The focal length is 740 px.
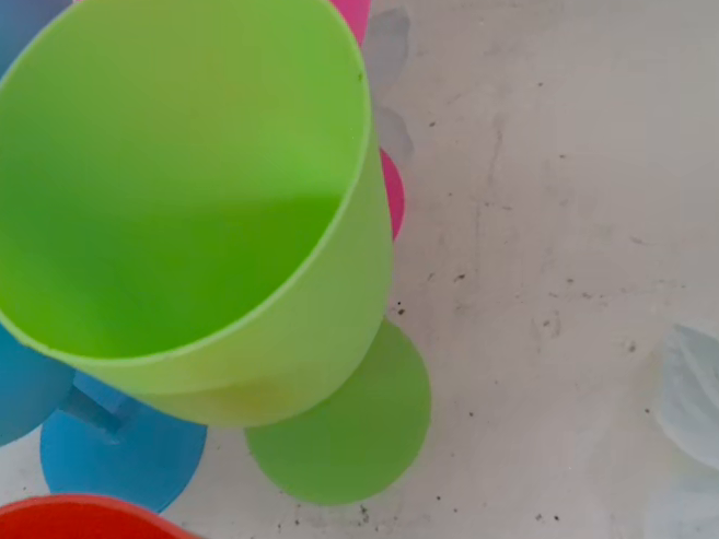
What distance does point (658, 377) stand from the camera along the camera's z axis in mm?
271

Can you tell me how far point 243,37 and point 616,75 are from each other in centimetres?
20.7

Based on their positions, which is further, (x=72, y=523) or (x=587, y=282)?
(x=587, y=282)

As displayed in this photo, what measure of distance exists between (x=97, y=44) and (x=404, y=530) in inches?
7.19

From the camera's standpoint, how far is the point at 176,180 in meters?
0.192

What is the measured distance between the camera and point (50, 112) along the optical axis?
0.163 m

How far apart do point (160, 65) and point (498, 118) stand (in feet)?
0.614

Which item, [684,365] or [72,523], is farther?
[684,365]

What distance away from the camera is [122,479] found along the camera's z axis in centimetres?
28.5

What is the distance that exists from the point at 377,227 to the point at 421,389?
0.144m

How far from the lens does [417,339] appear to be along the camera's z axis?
11.46 inches

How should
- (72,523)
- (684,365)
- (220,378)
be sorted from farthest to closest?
1. (684,365)
2. (220,378)
3. (72,523)

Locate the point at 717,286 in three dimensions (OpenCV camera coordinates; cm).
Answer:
(13.1, 0.8, 28.1)

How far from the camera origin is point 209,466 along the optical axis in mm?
283

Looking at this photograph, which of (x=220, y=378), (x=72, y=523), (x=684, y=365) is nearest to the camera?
(x=72, y=523)

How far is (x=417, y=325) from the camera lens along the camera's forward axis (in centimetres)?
29.4

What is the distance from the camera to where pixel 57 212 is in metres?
0.165

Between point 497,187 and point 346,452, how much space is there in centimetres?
12.0

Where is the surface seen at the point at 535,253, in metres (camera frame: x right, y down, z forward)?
(0.068, -0.004, 0.298)

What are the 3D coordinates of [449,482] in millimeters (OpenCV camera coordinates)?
(32, 75, 266)

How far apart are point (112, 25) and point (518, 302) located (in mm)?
183

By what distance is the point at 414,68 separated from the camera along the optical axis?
13.63 inches
